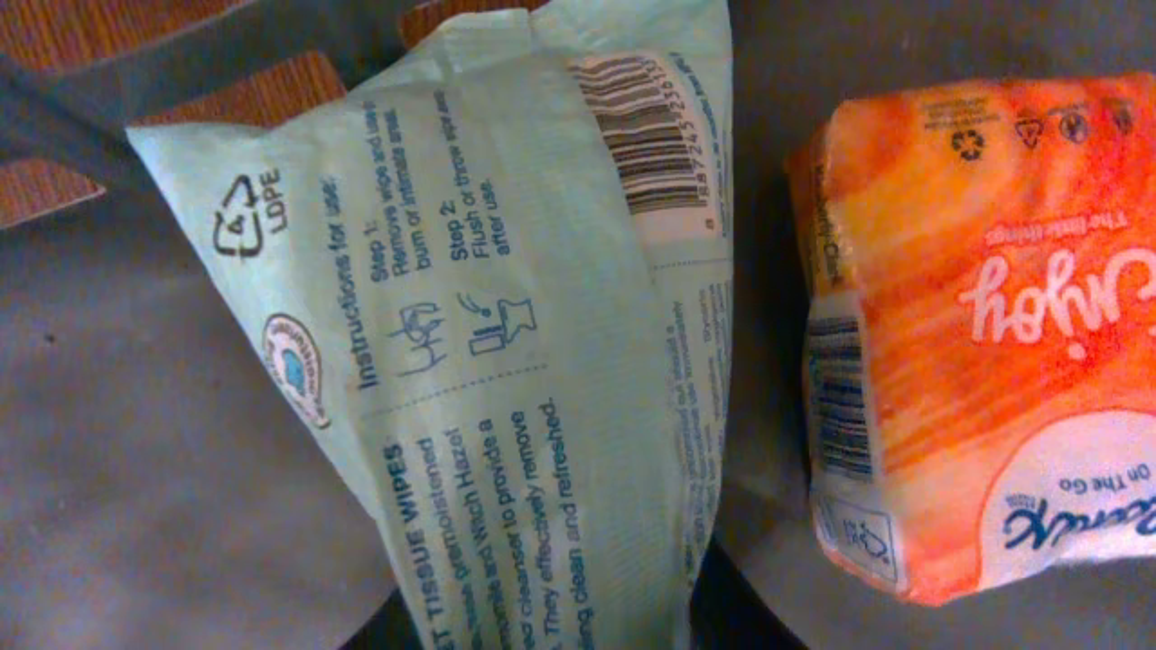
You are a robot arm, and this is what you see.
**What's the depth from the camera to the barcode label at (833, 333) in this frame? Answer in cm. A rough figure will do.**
Approx. 9 cm.

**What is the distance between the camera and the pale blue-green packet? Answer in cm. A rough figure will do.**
Approx. 6 cm.

